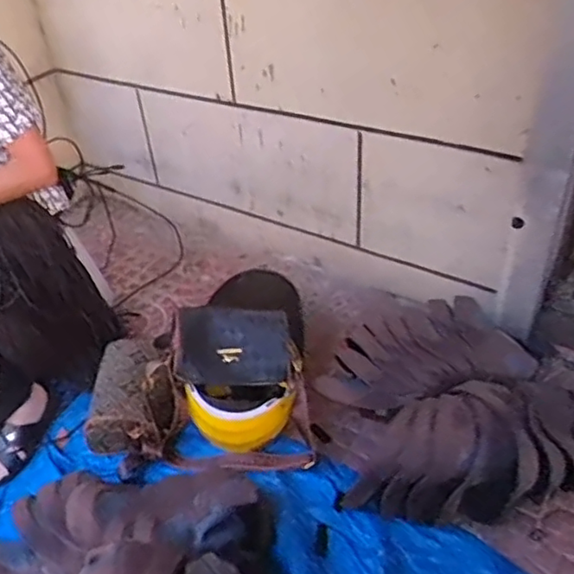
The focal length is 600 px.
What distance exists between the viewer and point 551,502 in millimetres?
1105

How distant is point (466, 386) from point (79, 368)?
787 mm

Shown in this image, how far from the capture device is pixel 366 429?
1.220 metres

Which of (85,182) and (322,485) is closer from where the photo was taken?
(322,485)

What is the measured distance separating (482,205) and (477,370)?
13.33 inches

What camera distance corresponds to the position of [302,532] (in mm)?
1043

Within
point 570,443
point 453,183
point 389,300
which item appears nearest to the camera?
point 570,443

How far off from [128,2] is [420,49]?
2.481ft

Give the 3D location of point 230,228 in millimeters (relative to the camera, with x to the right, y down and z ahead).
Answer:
(-161, -165, 1675)

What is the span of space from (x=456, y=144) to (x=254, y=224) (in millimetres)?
594

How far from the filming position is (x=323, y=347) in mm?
1275

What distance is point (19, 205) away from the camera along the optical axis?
112.7 cm

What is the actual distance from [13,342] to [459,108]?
3.277ft

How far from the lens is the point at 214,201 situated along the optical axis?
166.6 cm

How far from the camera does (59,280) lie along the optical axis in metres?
1.222

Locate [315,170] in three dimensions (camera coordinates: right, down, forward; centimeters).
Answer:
(6.6, -27.9, 143.5)

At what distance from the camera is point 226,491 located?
972mm

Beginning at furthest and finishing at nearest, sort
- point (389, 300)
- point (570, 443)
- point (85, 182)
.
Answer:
point (389, 300)
point (85, 182)
point (570, 443)

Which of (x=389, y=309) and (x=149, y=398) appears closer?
(x=149, y=398)

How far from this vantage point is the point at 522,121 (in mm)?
1110

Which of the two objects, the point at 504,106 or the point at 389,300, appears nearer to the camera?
the point at 504,106

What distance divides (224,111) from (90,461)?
867mm

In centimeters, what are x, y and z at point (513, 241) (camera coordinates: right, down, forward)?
(46.9, -9.5, 127.2)
